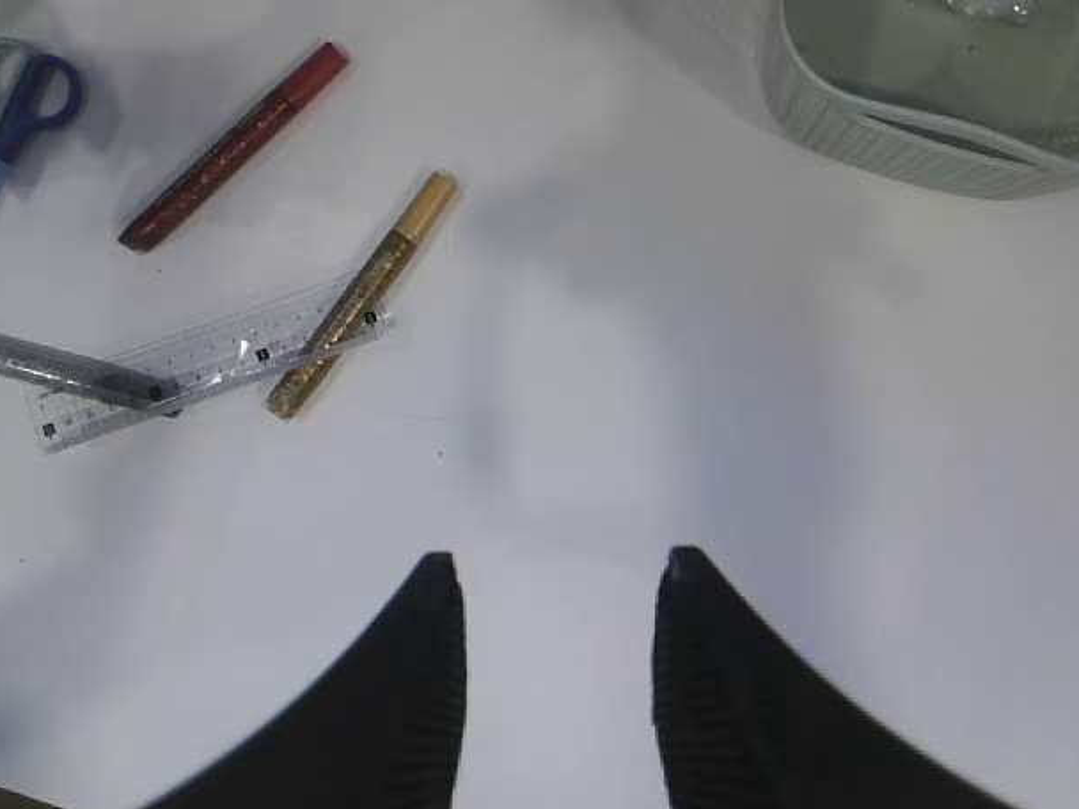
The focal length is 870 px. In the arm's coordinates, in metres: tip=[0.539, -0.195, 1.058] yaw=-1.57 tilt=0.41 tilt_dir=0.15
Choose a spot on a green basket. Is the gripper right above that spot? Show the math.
Green basket: pixel (914, 126)
Spot straight below the gripper: (583, 439)
Gap right in the image ≈ 0.118 m
Gap up in the image ≈ 0.115 m
Image right, in the arm's axes = (cos(yaw), sin(yaw)) = (cos(-1.57), sin(-1.57)) = (0.001, -1.000)
Image up, in the arm's axes = (-sin(yaw), cos(yaw)) = (1.000, 0.001)
Move = gap right × image right + gap up × image up = 0.118 × (0.001, -1.000) + 0.115 × (1.000, 0.001) = (0.115, -0.118) m
New position = tip + move = (0.539, -0.195) + (0.115, -0.118) = (0.654, -0.313) m
Length of the move = √(0.115² + (-0.118)²) = 0.165 m
Lined up (within 0.02 m)? 0.165 ≥ 0.02, so no
